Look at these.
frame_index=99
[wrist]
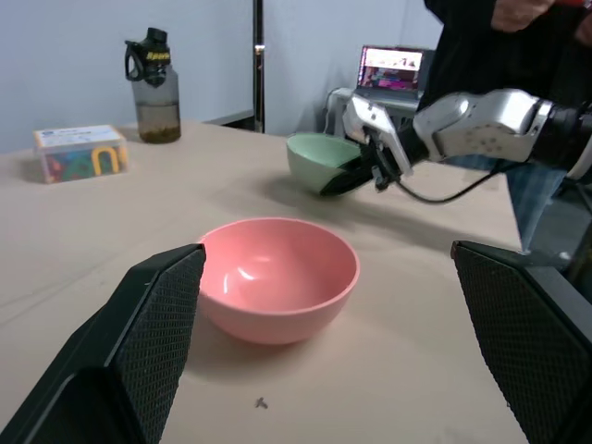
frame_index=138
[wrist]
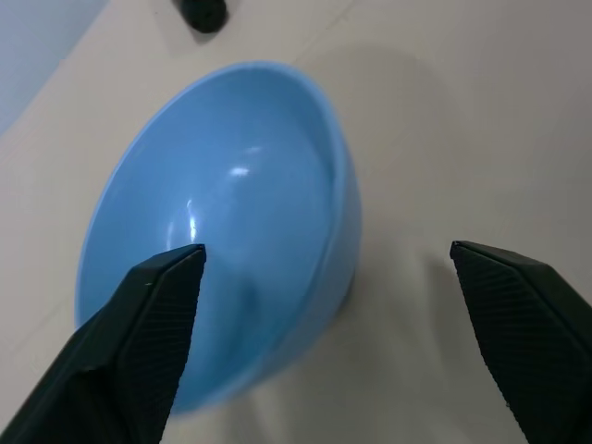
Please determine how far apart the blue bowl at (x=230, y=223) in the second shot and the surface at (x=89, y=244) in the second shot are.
About 0.065 m, straight-line.

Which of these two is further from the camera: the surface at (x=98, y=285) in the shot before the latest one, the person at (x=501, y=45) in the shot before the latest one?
The person at (x=501, y=45) in the shot before the latest one is the farther one.

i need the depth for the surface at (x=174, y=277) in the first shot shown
Depth: 0.080 m.

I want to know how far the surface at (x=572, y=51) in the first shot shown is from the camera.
0.819 m or so.

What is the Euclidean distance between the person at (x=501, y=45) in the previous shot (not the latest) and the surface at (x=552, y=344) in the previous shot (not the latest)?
That's roughly 1.009 m.

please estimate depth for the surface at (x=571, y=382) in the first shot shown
The depth is 0.060 m.

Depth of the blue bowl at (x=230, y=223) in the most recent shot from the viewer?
Close to 0.177 m.

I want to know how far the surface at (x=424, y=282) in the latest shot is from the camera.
Around 0.137 m.

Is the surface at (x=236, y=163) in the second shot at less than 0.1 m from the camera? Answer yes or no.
no

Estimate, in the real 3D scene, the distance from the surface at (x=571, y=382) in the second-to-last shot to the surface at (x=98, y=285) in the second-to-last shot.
The distance is about 0.351 m.

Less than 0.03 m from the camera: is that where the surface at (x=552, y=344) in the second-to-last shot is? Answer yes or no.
no

